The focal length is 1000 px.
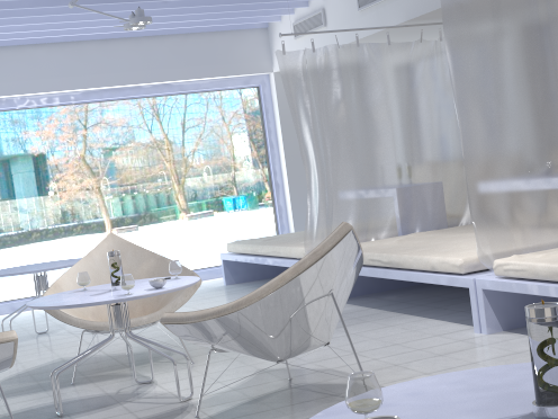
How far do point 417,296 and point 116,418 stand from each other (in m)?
3.04

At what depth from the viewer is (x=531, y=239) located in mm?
5436

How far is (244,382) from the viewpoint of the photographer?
4855 mm

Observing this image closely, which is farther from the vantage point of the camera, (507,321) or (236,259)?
(236,259)

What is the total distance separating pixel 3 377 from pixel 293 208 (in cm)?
483

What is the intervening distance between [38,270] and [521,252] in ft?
11.0

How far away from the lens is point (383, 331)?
575 cm

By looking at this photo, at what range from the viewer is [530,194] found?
17.6 ft

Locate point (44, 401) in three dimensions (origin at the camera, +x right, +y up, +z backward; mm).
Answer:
(-1183, -969, -5055)

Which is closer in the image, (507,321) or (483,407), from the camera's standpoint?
(483,407)

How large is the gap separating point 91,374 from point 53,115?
608 centimetres

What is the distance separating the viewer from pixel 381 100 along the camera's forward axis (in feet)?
24.7

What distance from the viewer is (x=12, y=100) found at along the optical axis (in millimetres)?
9446

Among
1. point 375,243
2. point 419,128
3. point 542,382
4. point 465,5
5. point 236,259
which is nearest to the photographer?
point 542,382

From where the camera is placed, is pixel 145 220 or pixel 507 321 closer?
pixel 507 321

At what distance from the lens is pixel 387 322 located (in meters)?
6.04

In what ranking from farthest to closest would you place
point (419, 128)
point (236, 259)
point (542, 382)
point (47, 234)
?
point (47, 234) > point (236, 259) > point (419, 128) > point (542, 382)

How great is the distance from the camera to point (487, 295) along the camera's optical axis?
523 centimetres

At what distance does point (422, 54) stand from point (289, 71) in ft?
3.68

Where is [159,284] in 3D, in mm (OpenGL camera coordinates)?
(-547, -343, -4572)

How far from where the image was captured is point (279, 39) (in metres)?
9.98

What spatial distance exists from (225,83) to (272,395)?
6.13m

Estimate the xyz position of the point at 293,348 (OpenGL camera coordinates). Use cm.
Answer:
(6, -58, -415)
